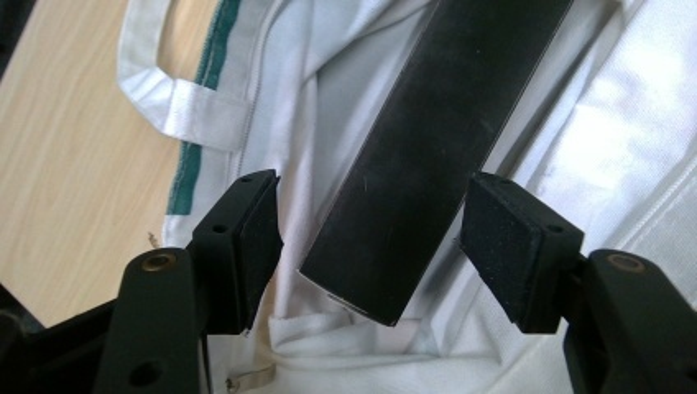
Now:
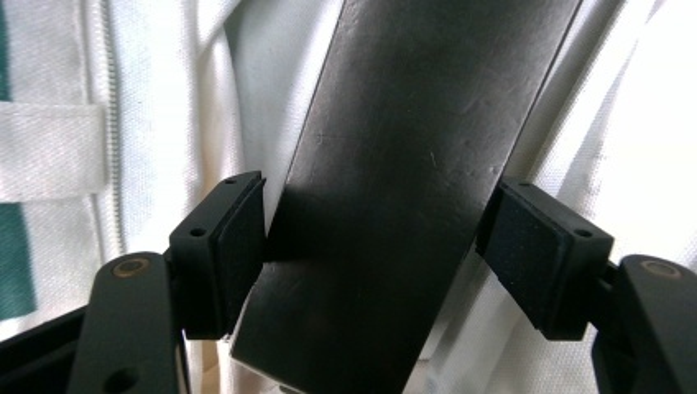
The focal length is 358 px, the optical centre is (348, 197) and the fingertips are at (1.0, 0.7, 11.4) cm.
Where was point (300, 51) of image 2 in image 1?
[360, 93]
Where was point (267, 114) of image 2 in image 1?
[331, 129]
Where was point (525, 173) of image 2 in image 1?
[508, 172]
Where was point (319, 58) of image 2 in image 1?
[373, 98]
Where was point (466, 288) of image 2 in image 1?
[450, 267]
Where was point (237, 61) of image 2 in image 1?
[320, 93]
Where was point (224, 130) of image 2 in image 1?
[307, 133]
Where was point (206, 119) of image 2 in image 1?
[298, 124]
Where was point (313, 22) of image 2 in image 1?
[373, 76]
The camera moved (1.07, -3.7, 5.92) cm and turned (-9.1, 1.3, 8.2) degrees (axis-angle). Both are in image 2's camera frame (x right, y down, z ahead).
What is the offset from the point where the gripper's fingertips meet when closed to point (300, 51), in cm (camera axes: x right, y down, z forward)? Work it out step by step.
Same point in image 1: (360, 93)
Lens distortion: small
Corrected for the turn = (360, 93) rotated by (9.1, -1.3, -8.2) degrees = (332, 28)
Parallax in x = 332 - 300 = 32 px
Pixels from centre = 332 - 348 = -16 px
Depth = (focal length · move right - pixels from centre · move ahead) / parallax = (358 · 1.07 - (-16) · 5.92) / 32 = (383.06 - (-94.72)) / 32 = 477.78 / 32 = 14.9 cm
Right of the camera = (x - centre x) · depth / focal length = (300 - 348) · 14.9 / 358 = -2.0 cm
Down from the camera = (y - centre y) · depth / focal length = (51 - 197) · 14.9 / 358 = -6.1 cm
From the fingertips = (right, down, depth) - fingertips = (-2.0, -6.1, 14.9) - (1.0, 0.7, 11.4) = (-3.0, -6.8, 3.5) cm
Between the fingers? no
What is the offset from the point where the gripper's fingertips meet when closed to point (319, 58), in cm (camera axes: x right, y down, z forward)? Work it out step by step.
Same point in image 1: (373, 98)
Lens distortion: small
Corrected for the turn = (373, 98) rotated by (9.1, -1.3, -8.2) degrees = (347, 32)
Parallax in x = 347 - 319 = 28 px
Pixels from centre = 347 - 348 = -1 px
Depth = (focal length · move right - pixels from centre · move ahead) / parallax = (358 · 1.07 - (-1) · 5.92) / 28 = (383.06 - (-5.92)) / 28 = 388.98 / 28 = 13.9 cm
Right of the camera = (x - centre x) · depth / focal length = (319 - 348) · 13.9 / 358 = -1.1 cm
Down from the camera = (y - centre y) · depth / focal length = (58 - 197) · 13.9 / 358 = -5.4 cm
From the fingertips = (right, down, depth) - fingertips = (-1.1, -5.4, 13.9) - (1.0, 0.7, 11.4) = (-2.1, -6.1, 2.5) cm
Between the fingers? no
